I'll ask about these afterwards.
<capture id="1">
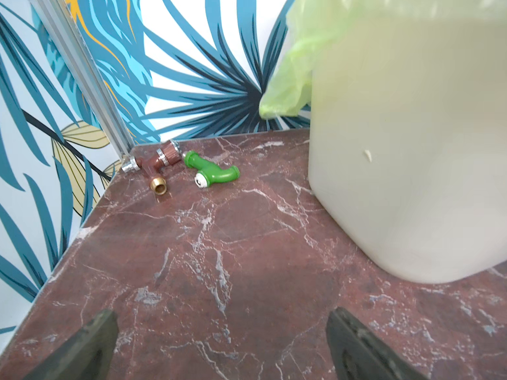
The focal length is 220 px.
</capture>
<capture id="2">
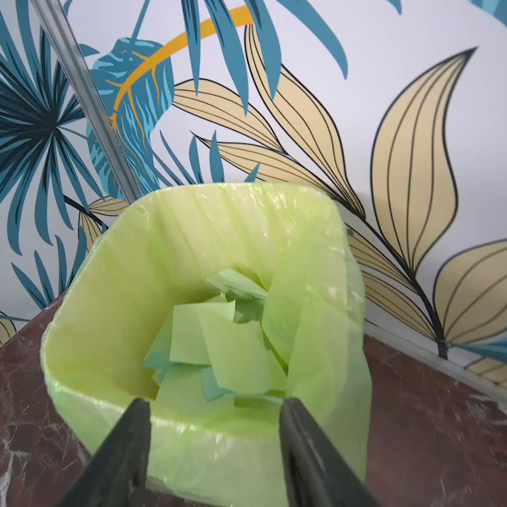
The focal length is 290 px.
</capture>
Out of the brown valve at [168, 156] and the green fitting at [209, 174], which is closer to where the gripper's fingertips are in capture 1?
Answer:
The green fitting.
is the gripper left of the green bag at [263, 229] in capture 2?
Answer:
Yes.
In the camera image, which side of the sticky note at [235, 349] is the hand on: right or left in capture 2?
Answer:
Left.
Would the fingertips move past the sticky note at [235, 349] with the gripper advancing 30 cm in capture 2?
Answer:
Yes.
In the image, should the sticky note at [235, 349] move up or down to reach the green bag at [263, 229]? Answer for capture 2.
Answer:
Up.
